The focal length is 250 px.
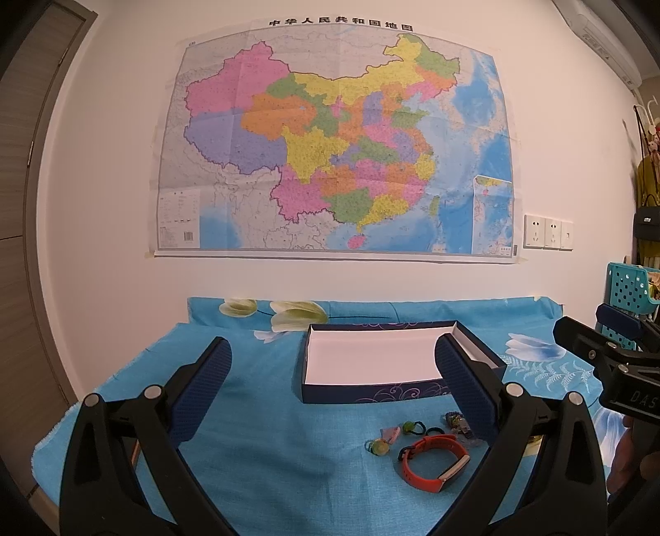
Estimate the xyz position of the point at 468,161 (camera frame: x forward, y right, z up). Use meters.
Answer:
(0.495, 0.317, 0.242)

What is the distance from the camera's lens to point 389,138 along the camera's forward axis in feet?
1.596

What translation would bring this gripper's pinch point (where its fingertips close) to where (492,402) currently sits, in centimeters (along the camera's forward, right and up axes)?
(-7.2, 5.0, -0.7)

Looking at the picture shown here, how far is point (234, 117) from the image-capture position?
47.9cm

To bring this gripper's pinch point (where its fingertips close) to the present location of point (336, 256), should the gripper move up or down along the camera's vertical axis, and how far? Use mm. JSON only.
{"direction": "up", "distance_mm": 54}

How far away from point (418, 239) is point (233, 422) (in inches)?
18.91

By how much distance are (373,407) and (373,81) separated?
0.627 metres

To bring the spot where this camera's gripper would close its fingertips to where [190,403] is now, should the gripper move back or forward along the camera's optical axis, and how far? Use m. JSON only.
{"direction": "back", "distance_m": 0.064}

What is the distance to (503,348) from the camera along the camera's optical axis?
38.4 centimetres

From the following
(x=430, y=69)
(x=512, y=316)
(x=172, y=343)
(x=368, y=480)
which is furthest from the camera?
(x=512, y=316)

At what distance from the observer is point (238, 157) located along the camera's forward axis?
496mm

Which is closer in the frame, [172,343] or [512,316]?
[172,343]

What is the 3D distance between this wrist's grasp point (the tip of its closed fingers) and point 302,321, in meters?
0.409

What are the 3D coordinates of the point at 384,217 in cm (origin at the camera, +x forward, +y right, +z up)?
(51.8, 11.0, 10.1)

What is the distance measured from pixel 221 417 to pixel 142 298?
0.509m

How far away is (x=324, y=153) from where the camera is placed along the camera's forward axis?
1.620 feet

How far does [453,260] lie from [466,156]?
24.9 centimetres

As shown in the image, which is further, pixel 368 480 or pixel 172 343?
pixel 172 343

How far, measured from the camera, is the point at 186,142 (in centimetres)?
48.7

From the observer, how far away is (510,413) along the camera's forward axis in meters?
0.050

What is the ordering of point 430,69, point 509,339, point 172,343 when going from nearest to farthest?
point 172,343 → point 509,339 → point 430,69

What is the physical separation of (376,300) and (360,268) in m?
0.081

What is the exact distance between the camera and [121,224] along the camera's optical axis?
51.8cm

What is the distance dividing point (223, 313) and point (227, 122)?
0.437 metres

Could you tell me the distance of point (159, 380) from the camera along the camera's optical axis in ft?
0.894

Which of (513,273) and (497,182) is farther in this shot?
(513,273)

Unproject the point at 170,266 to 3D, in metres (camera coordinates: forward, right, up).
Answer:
(0.536, -0.397, -0.002)
